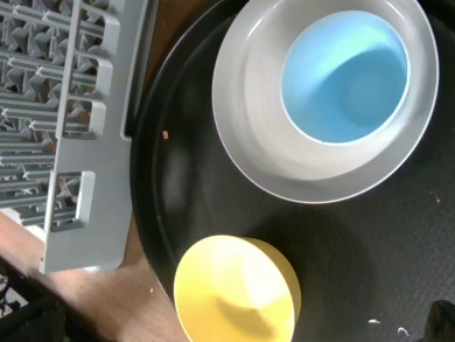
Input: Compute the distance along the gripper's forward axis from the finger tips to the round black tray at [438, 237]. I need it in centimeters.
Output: about 16.7 cm
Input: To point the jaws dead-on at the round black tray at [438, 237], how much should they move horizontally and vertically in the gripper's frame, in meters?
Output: right by 0.145 m, down by 0.085 m
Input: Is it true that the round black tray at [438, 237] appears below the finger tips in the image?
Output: no
